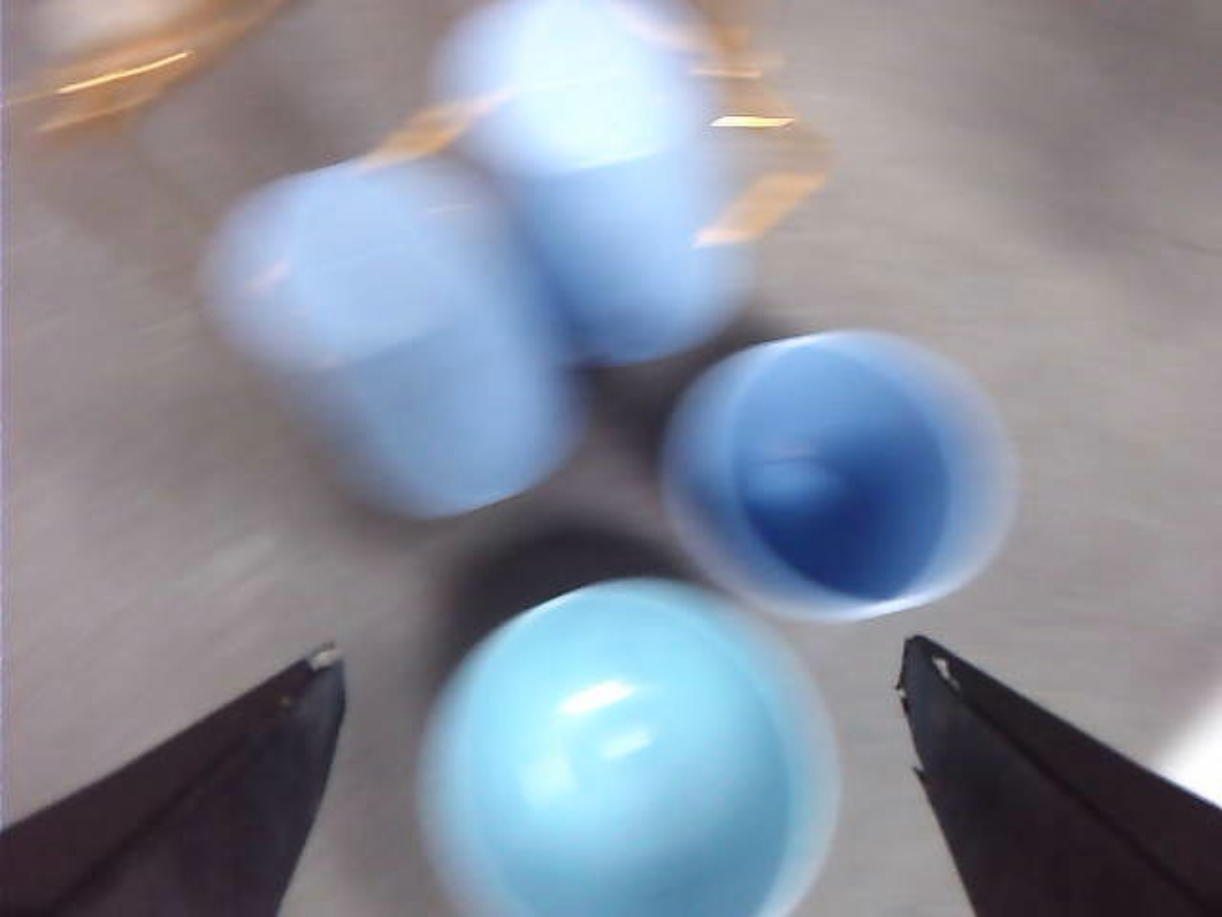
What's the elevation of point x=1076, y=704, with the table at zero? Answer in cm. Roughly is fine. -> 0 cm
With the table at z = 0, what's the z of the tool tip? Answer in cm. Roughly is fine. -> 23 cm
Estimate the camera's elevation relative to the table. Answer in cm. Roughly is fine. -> 35 cm
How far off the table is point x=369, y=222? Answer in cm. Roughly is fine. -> 15 cm
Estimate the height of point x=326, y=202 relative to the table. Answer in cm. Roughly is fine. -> 15 cm
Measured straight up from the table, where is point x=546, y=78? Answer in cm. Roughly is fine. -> 15 cm
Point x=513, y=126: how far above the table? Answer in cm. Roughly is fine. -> 15 cm
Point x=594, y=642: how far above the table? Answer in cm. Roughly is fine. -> 3 cm
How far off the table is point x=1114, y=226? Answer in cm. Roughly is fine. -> 0 cm
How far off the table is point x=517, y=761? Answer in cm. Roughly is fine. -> 2 cm
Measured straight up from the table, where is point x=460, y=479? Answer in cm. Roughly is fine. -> 7 cm
